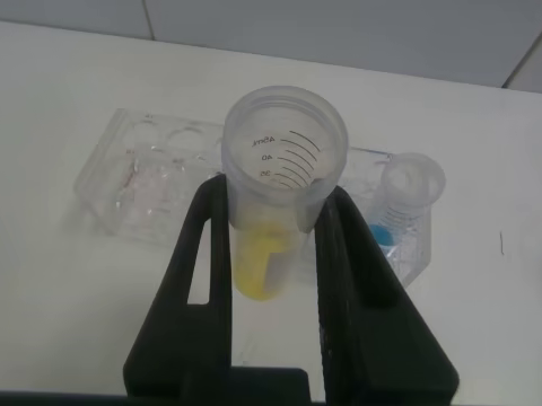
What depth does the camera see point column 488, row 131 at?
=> 0.378 meters from the camera.
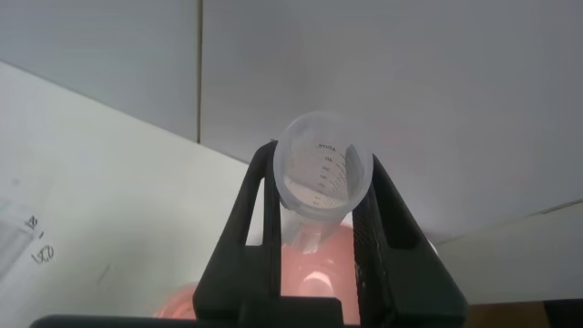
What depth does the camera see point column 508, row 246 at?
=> 0.421 meters from the camera.
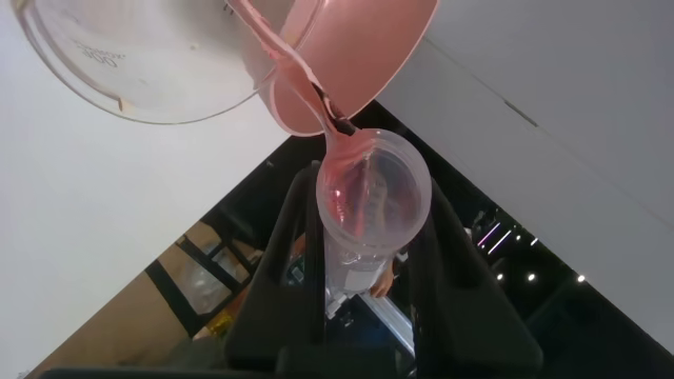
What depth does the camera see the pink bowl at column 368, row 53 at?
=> 0.273 meters from the camera.
